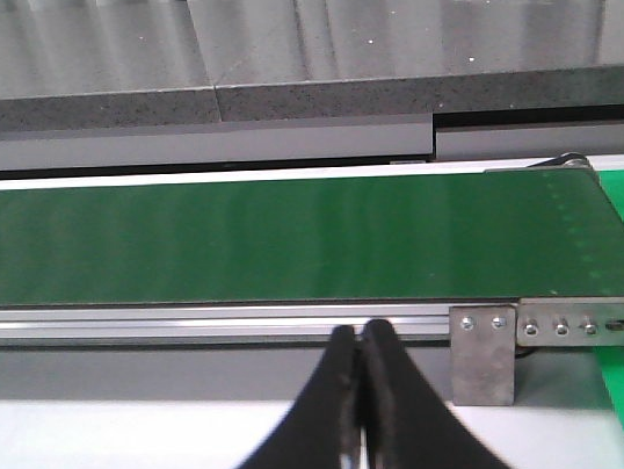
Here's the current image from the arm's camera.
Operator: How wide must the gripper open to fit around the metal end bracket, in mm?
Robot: 31
